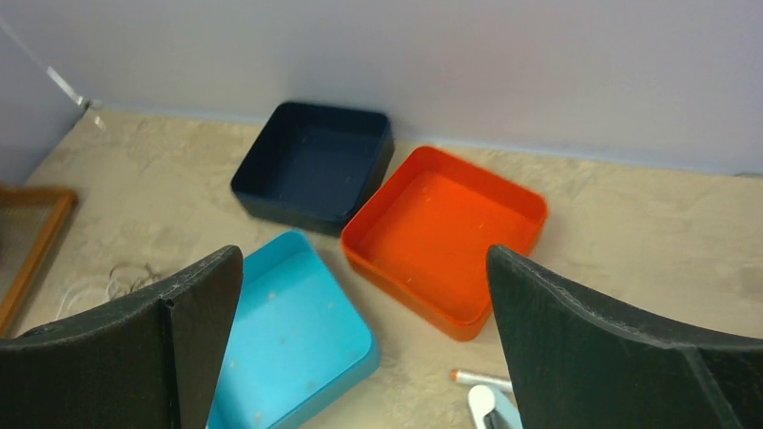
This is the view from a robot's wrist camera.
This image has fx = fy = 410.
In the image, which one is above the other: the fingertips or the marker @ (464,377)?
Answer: In the image, the fingertips are above the marker @ (464,377).
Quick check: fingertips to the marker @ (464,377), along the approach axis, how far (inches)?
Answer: Around 1.9 in to go.
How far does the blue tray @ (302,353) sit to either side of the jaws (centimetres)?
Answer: I'd say 7.3 cm to the left.
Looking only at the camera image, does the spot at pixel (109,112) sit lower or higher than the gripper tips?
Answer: In the camera image, the spot at pixel (109,112) appears higher than the gripper tips.
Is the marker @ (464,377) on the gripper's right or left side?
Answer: Should be right.
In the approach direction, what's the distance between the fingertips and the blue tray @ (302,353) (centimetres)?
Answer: Something like 8.6 cm.
